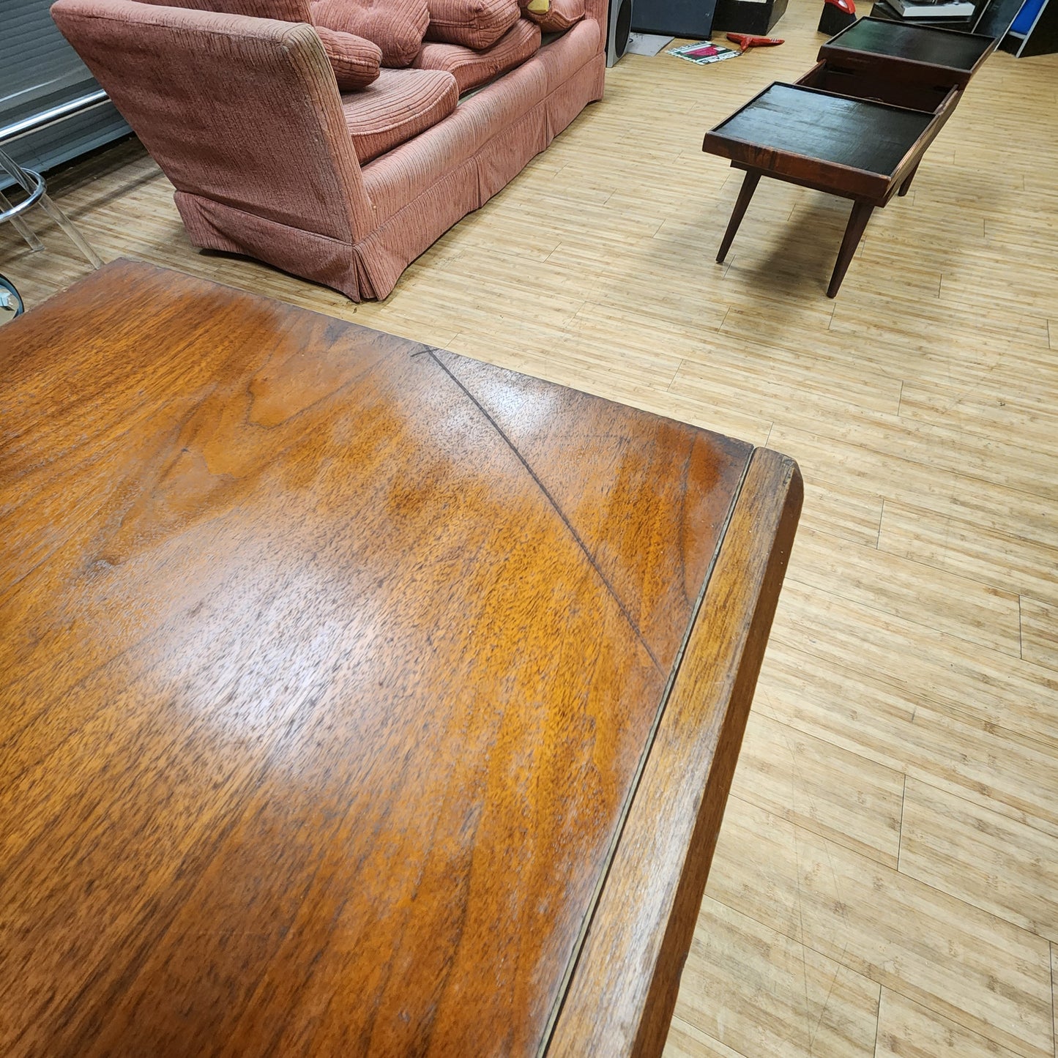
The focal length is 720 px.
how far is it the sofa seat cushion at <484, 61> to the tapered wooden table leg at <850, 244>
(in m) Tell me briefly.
Roughly 1.31 m.
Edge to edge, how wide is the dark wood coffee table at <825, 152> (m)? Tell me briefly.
Probably around 0.58 m.
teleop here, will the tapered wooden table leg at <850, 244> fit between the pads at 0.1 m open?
yep
